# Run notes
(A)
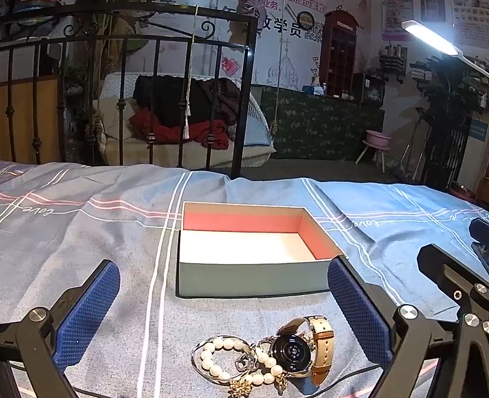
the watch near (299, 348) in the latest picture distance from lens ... 0.206 m
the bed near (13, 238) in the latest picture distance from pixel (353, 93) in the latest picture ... 3.568 m
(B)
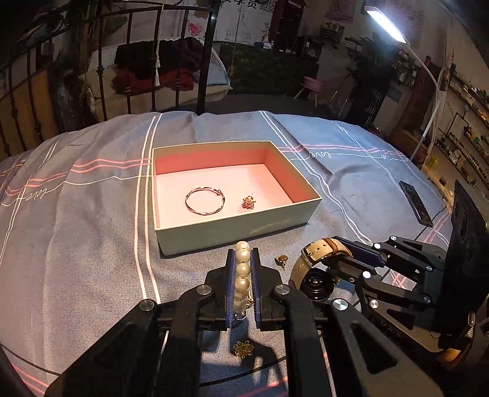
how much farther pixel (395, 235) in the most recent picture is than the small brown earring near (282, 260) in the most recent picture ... 0.065 m
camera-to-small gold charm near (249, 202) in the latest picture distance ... 0.260 m
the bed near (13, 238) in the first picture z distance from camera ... 0.266 m
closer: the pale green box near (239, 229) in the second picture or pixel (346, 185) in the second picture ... the pale green box near (239, 229) in the second picture
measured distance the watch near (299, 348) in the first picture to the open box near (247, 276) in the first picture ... 0.097 m
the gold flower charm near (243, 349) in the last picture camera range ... 0.130 m
